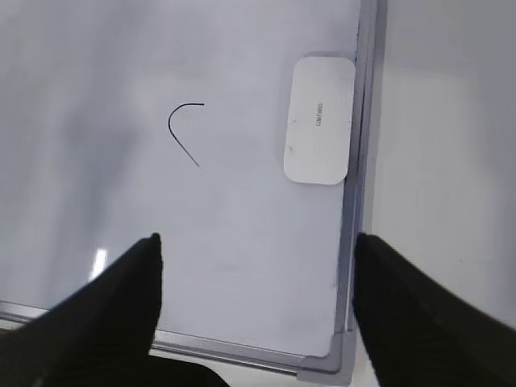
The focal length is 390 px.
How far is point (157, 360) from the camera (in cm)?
39.8
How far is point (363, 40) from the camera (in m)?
0.424
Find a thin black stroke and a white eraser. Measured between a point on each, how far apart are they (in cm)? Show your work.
Thin black stroke: pixel (183, 105), depth ≈ 44.4 cm
White eraser: pixel (323, 82), depth ≈ 39.2 cm
Difference in the image plane ≈ 14.9 cm
Depth difference = 44.4 - 39.2 = 5.2 cm
Straight-line distance = √(difference in the image plane² + depth difference²) = √(14.9² + 5.2²) = 15.8 cm
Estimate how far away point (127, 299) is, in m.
0.093
